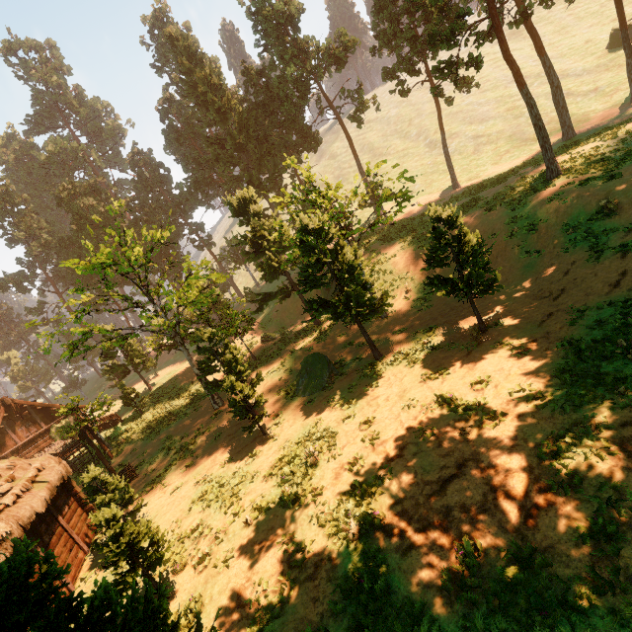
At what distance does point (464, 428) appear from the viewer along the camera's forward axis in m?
10.1

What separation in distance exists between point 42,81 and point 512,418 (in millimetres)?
86849

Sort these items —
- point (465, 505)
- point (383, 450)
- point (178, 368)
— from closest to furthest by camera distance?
point (465, 505) < point (383, 450) < point (178, 368)

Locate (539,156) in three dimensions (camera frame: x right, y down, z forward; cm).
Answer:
(2081, -1484, 2941)

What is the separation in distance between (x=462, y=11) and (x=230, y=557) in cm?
2991

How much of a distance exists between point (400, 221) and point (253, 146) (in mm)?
22667

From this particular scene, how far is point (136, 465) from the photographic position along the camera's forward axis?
20.6 metres

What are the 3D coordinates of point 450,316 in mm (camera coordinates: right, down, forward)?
(7671, 28, 17984)

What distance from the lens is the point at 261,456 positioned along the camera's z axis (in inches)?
580

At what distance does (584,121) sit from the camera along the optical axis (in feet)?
109

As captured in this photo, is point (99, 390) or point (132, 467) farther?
point (99, 390)

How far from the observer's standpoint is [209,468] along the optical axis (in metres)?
16.2

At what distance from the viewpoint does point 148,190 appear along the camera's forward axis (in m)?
51.3

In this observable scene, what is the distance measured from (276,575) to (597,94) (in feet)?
179

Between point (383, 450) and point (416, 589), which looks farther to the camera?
point (383, 450)

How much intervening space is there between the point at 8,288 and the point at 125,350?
35.4 m

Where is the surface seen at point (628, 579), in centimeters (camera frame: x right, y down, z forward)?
(527, 444, 533)

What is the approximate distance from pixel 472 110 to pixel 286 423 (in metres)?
57.1

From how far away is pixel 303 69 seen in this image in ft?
108

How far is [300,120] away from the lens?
4072 cm

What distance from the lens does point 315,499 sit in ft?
34.7

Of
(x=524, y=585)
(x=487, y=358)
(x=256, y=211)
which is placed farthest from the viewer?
(x=256, y=211)

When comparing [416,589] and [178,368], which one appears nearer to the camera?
[416,589]
